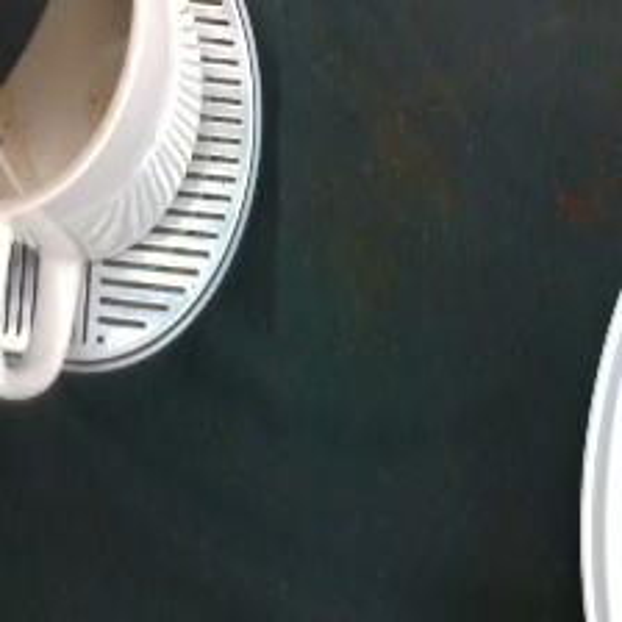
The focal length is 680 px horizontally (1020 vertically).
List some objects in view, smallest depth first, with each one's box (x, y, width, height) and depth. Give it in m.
silver slotted drip tray: [3, 0, 258, 372], 0.297 m
white ceramic mug: [0, 0, 203, 400], 0.299 m

